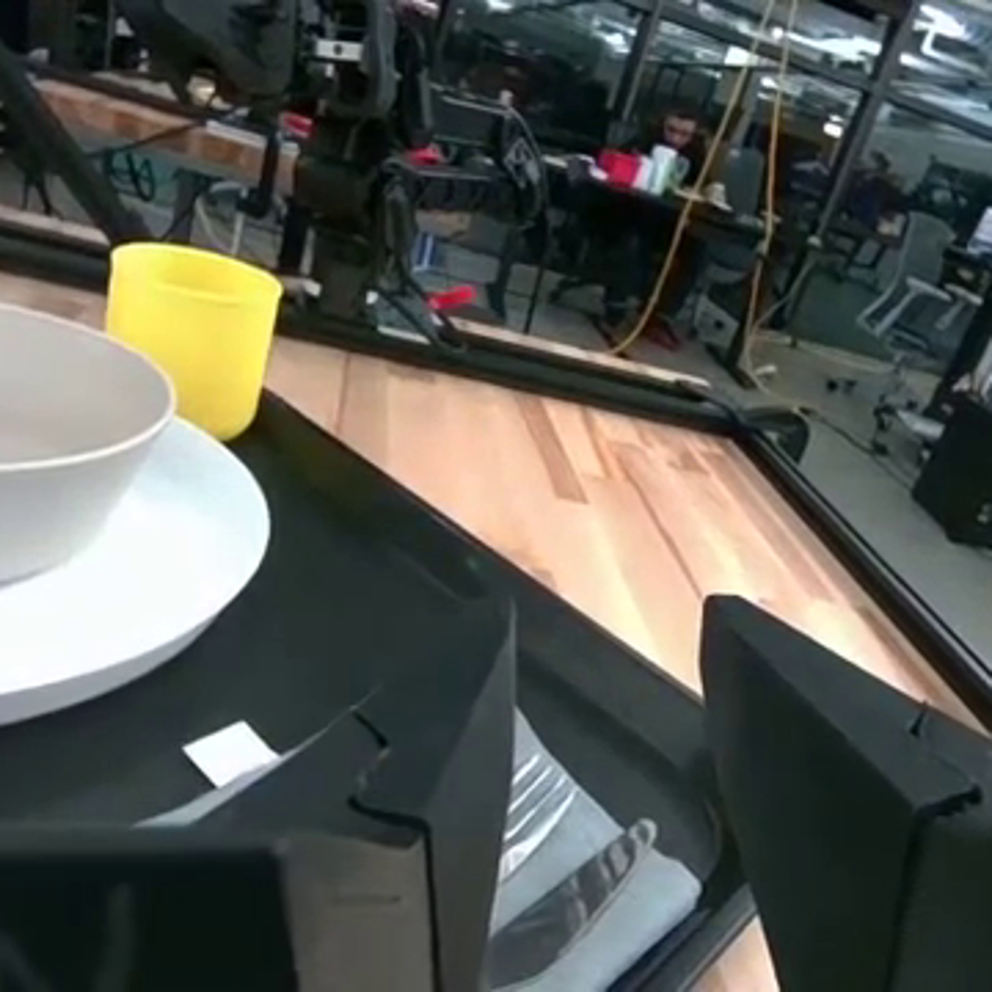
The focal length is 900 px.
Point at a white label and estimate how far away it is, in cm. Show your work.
Position in the image: (227, 753)
Edge pixels: (199, 768), (261, 739)
Size in pixels = sqrt((261 - 199)^2 + (768 - 739)^2) = 68 px
Actual size: about 2.3 cm
Depth = focal length * actual size / size in pixels = 900 * 2.3 / 68 = 30.4 cm
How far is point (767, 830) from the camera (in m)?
0.084
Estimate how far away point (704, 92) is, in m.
4.156
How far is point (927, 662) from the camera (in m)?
0.528
